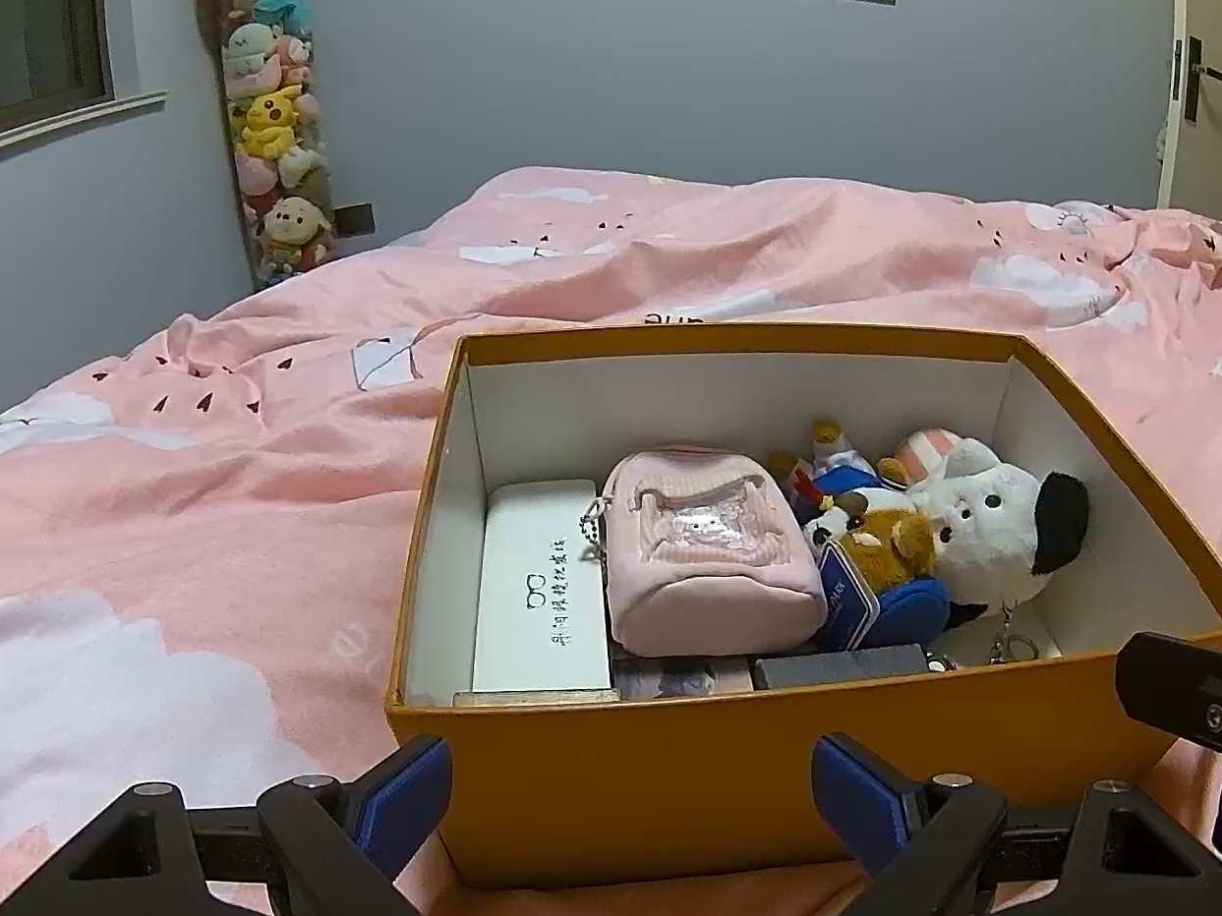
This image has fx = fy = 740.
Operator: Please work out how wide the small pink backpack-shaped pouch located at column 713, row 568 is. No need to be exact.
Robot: The span of the small pink backpack-shaped pouch located at column 713, row 568 from edge to edge is 3 inches.
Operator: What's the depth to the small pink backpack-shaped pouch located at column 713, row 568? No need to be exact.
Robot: From where the picture was taken, the small pink backpack-shaped pouch located at column 713, row 568 is about 11 inches away.
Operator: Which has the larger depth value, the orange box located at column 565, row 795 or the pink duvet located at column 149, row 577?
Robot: Of the orange box located at column 565, row 795 and the pink duvet located at column 149, row 577, the more distant from the viewpoint is the pink duvet.
